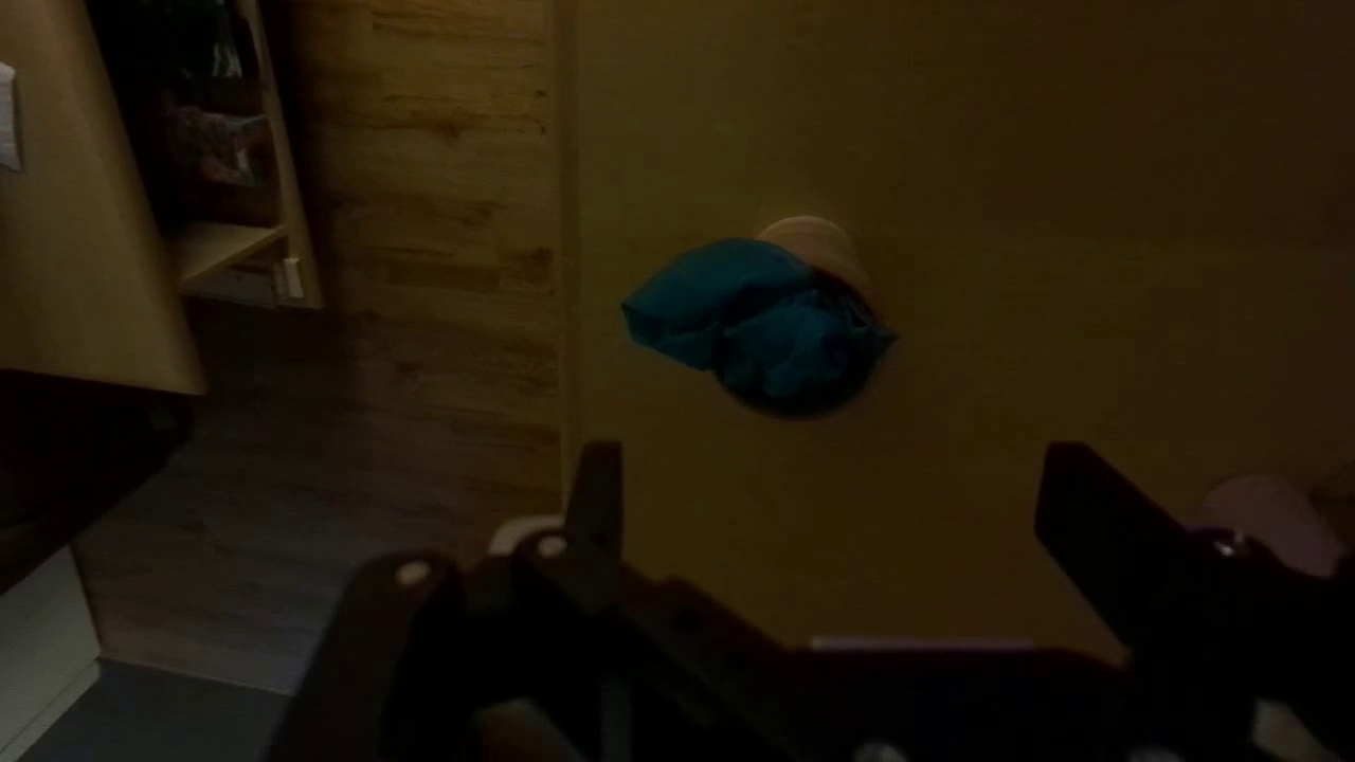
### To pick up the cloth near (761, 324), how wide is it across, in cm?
9.0

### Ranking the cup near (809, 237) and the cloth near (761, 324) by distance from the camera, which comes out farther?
cup

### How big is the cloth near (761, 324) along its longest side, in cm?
13.4

